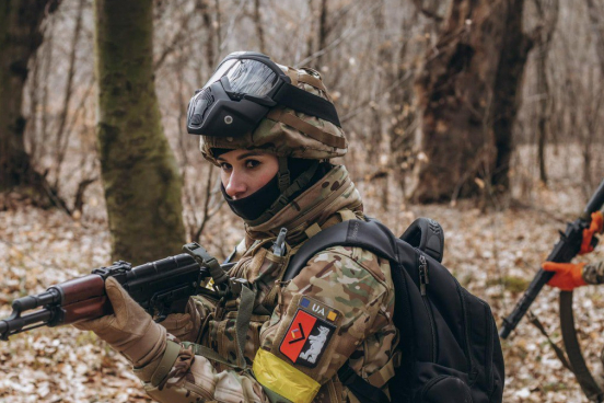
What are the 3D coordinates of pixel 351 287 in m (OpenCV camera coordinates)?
(0.16, 0.27, 1.90)

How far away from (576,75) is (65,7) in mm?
12116

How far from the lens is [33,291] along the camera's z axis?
21.0 ft

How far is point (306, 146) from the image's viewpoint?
2.12m

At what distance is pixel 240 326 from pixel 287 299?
0.27m

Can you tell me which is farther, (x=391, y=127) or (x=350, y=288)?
(x=391, y=127)

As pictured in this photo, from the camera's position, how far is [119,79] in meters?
4.91

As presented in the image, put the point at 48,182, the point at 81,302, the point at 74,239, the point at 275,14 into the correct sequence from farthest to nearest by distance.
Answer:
the point at 275,14, the point at 48,182, the point at 74,239, the point at 81,302

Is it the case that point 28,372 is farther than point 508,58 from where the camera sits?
No

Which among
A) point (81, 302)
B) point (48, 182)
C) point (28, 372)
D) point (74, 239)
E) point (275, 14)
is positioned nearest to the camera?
point (81, 302)

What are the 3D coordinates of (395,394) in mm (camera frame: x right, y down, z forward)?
(330, 681, 2128)

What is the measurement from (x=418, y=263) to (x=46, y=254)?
653 centimetres

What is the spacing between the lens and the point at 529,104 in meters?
17.7

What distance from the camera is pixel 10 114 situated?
9878mm

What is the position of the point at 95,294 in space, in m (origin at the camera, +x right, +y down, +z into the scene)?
(-0.61, 0.27, 1.77)

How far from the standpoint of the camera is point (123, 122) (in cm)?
495

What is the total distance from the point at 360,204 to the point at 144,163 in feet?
10.1

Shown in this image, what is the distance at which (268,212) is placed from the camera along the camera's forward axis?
218 centimetres

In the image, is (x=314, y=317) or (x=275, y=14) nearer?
(x=314, y=317)

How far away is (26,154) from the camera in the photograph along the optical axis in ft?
33.3

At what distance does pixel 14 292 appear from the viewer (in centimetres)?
636

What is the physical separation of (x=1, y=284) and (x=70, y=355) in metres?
1.82

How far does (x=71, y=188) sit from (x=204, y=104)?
11861 millimetres
